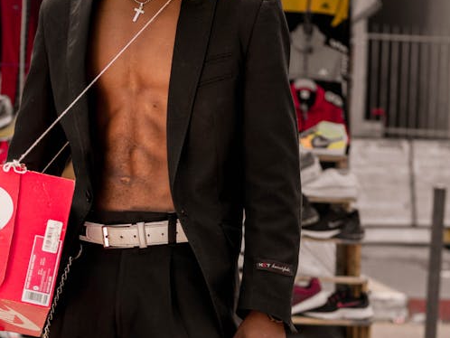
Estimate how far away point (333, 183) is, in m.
16.077
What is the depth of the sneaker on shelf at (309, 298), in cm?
1610.3
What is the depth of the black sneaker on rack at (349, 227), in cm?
1617.0
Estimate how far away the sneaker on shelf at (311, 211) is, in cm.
1605.0
